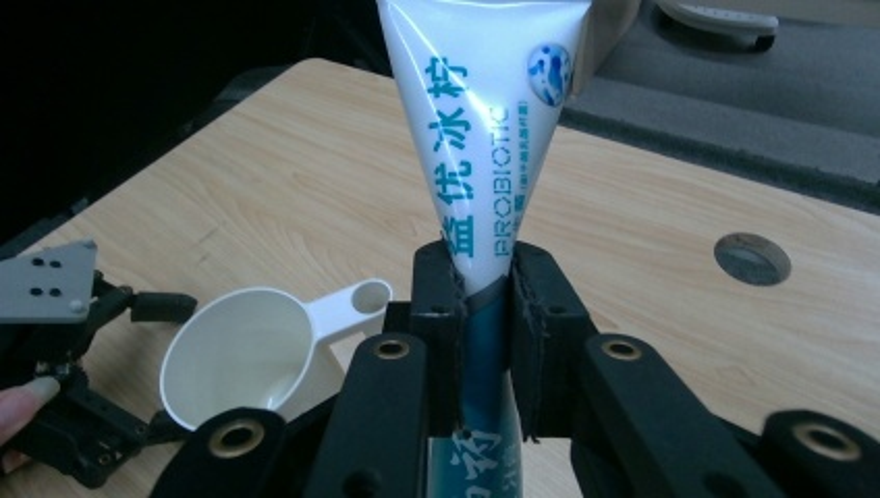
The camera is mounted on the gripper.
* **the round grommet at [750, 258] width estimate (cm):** 4.9
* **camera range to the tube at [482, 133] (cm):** 8.0
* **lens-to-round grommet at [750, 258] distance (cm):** 32.6
